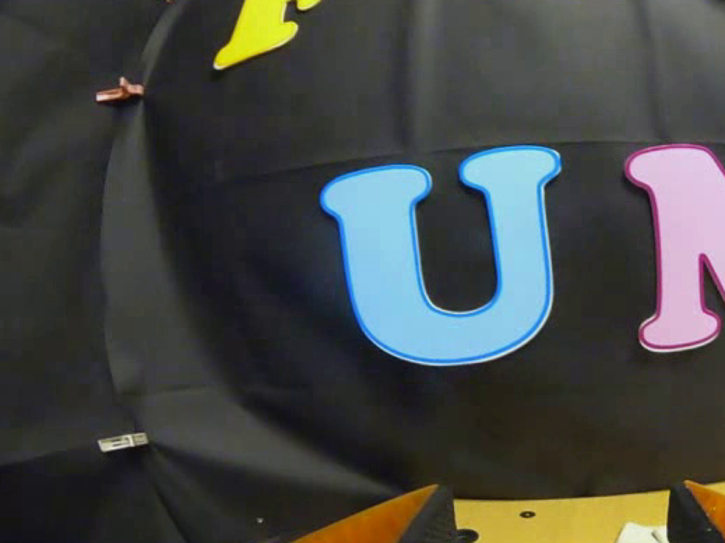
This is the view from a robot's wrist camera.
how far away is the wooden worktop @ <559, 521> from pixel <644, 466>
In centimetres, please. Use a full sentence. The wooden worktop @ <559, 521> lies at a distance from pixel <644, 466> of about 17.3cm.
camera to pixel <308, 425> longer than camera to the wooden worktop @ <559, 521>? yes
What is the depth value of pixel <222, 422>? In centimetres, please. Use a full sentence. From the viewpoint of this photo, pixel <222, 422> is 75.7cm away.
Find which of pixel <538, 469> and pixel <239, 59> lies farther from the camera. Use a full sentence. Of pixel <538, 469> and pixel <239, 59>, the more remote from the camera is pixel <239, 59>.
If I drew a straight line from pixel <538, 469> to pixel <239, 59>, how long would it be? In centimetres, please. Use a full sentence. The 3D distance between pixel <538, 469> and pixel <239, 59> comes to 94.2cm.
Distance of pixel <321, 461> from the lens? In centimetres, please. Use a full sentence. From where the picture was taken, pixel <321, 461> is about 76.1cm away.
Is pixel <281, 253> less than 40cm from the camera? no
Pixel <644, 466> — depth? In centimetres, please. Use a full sentence. Looking through the camera, pixel <644, 466> is about 53.1cm away.
